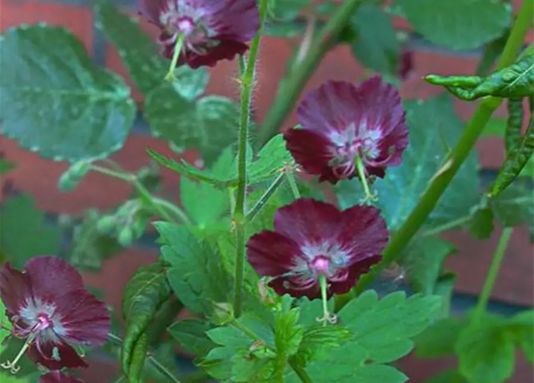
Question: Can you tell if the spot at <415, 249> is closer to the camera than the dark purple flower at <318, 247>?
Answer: no

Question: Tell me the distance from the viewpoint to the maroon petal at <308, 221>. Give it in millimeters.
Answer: 233mm

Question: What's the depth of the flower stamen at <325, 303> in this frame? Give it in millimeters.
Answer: 231mm

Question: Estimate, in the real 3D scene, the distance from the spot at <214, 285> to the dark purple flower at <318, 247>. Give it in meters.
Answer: 0.035m

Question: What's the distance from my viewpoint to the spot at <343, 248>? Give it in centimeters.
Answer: 23.5cm

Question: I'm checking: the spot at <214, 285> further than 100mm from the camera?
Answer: yes

